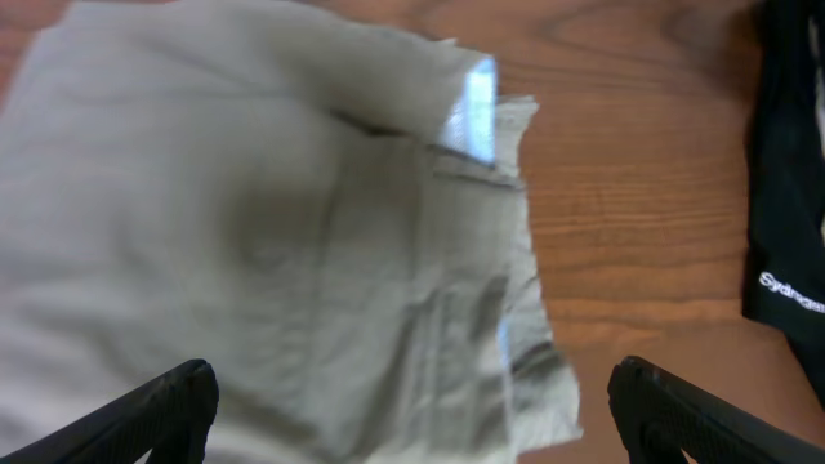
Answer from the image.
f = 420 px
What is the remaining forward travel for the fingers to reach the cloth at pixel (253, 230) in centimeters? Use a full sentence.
The cloth at pixel (253, 230) lies ahead of the gripper tips, along the gripper axis, by 15.0 cm.
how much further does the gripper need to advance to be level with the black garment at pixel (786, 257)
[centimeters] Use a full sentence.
Ignoring sideways offset, the black garment at pixel (786, 257) is ahead of the fingertips along the gripper's pointing direction by 20.8 cm.
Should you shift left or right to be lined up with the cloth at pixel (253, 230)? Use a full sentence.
Relative to the end effector, the cloth at pixel (253, 230) falls on the left.
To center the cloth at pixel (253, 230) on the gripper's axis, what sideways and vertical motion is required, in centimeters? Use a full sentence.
To line the gripper up with the cloth at pixel (253, 230) in its own frame, it should move 9.5 cm to the left and 3.4 cm down.
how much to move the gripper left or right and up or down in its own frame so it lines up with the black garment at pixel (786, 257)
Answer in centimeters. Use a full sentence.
The alignment correction needed for the black garment at pixel (786, 257) in the end effector's frame is 28.6 cm to the right and 8.5 cm down.
